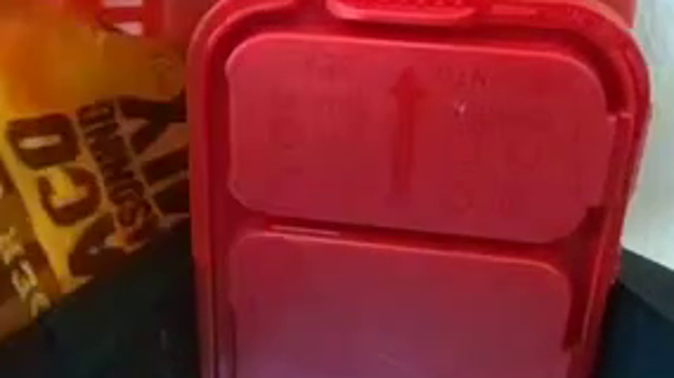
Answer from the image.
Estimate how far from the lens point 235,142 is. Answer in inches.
3.3 inches

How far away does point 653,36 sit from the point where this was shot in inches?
6.3 inches

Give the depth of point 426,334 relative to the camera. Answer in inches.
3.6 inches

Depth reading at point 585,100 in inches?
3.0 inches

